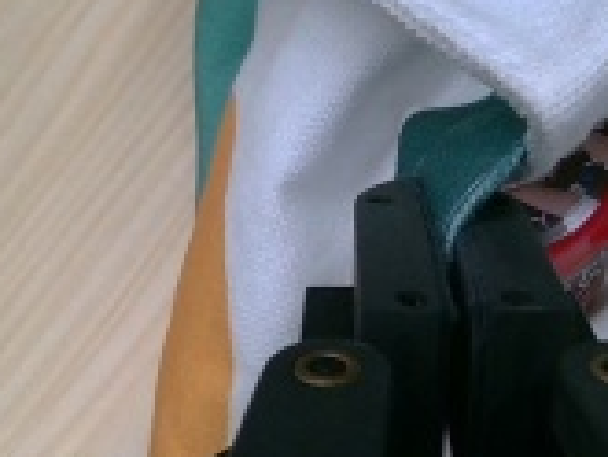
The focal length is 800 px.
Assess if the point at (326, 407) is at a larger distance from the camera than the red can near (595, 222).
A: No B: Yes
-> A
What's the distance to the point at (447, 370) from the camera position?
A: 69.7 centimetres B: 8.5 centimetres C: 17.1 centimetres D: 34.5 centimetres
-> B
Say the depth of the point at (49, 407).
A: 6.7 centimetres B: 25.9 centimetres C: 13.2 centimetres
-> B
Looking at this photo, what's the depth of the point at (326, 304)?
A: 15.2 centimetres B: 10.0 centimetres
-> B
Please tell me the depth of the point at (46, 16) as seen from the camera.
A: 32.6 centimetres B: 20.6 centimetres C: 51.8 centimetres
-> A
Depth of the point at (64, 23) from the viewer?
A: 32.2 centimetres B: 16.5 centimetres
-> A
